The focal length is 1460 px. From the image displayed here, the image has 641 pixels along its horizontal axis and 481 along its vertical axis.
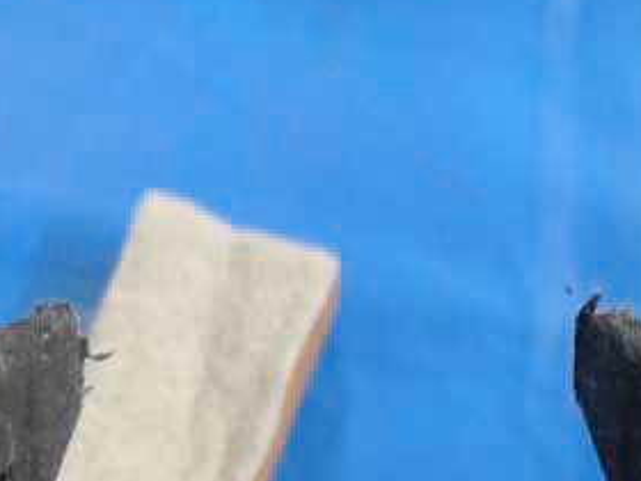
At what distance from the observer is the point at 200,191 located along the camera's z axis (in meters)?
0.42

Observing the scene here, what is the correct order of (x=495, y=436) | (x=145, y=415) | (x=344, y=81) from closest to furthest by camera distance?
1. (x=145, y=415)
2. (x=495, y=436)
3. (x=344, y=81)

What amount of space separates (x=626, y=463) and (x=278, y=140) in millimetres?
295

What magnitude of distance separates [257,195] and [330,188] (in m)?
0.02

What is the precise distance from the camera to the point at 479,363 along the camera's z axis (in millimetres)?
404

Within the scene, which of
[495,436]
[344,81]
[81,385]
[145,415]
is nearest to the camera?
[81,385]

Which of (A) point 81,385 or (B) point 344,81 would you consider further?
(B) point 344,81

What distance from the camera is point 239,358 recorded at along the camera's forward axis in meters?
0.36

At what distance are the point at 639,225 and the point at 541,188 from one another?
3.1cm

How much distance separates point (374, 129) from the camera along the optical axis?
0.44m

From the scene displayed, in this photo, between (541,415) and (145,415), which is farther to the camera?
(541,415)

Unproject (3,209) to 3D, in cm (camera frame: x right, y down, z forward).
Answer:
(-8.8, -0.9, 40.7)

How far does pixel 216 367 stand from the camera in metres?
0.35

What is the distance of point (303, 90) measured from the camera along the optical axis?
0.45 m

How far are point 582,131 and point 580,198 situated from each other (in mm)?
26

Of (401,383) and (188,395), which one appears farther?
(401,383)

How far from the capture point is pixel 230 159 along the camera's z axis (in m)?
0.43

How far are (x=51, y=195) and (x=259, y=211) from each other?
5.9 centimetres

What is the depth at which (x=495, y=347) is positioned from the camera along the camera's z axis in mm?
407

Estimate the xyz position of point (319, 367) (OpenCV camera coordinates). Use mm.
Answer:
(0, 34, 394)

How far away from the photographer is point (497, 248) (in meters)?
0.43

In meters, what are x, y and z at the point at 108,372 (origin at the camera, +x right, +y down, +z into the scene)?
(-0.051, 0.032, 0.349)

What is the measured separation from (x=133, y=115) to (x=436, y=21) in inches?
4.11
